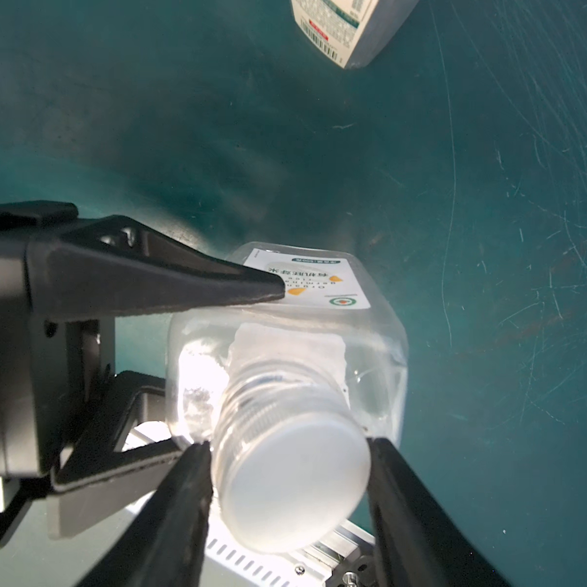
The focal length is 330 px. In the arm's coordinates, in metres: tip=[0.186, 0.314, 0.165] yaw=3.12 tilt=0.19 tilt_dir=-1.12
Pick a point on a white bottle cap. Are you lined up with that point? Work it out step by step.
White bottle cap: pixel (288, 449)
Where the gripper would land: (283, 462)
Gap right in the picture ~ 0.002 m
Gap up in the picture ~ 0.016 m
Picture right, in the arm's axes = (cos(yaw), sin(yaw)) = (cos(3.12), sin(3.12)) = (-1.000, 0.022)
Picture up, in the arm's axes = (-sin(yaw), cos(yaw)) = (-0.022, -1.000)
Move = gap right * picture right + gap up * picture up = 0.002 * (-1.000, 0.022) + 0.016 * (-0.022, -1.000) = (-0.002, -0.016) m
Target = tip + move = (0.186, 0.314) + (-0.002, -0.016) = (0.184, 0.298) m
Length of the move = sqrt((-0.002)**2 + (-0.016)**2) = 0.016 m
Lined up (within 0.02 m)? 0.016 < 0.02, so yes
